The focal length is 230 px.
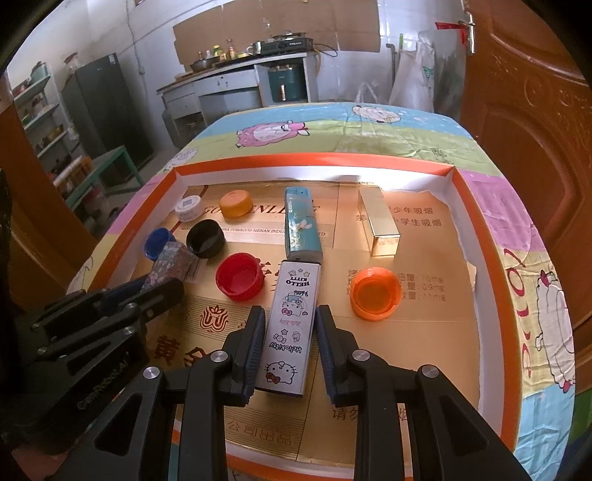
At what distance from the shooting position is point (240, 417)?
0.10 m

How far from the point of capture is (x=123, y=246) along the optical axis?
172 millimetres

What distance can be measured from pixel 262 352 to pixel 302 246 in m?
0.07

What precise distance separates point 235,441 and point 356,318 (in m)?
0.10

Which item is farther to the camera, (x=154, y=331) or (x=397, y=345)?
(x=154, y=331)

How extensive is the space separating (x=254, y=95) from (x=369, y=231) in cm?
185.6

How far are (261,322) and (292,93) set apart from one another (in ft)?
5.41

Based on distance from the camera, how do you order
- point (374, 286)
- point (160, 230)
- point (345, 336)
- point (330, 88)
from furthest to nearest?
1. point (330, 88)
2. point (160, 230)
3. point (374, 286)
4. point (345, 336)

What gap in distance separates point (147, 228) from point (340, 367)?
0.714ft

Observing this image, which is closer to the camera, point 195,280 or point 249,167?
point 195,280

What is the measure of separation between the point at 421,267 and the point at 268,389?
0.12 metres

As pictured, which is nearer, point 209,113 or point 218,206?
point 218,206

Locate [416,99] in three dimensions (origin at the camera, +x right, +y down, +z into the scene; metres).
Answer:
(0.658, -0.816, 0.872)

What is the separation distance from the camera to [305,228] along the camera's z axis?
0.511 ft

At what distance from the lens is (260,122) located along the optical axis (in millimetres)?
372

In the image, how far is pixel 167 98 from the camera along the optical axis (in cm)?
132.4

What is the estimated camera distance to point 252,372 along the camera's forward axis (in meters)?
0.08

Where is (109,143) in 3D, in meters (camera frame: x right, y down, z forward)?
(-1.886, -1.140, 1.583)

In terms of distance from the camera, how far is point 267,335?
0.11 metres

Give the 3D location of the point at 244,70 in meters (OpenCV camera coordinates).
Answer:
(-0.311, -1.186, 1.112)

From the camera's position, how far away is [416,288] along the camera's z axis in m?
0.13

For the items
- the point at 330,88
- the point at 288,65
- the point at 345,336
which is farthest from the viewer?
the point at 330,88

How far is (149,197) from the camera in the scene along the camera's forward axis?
199mm
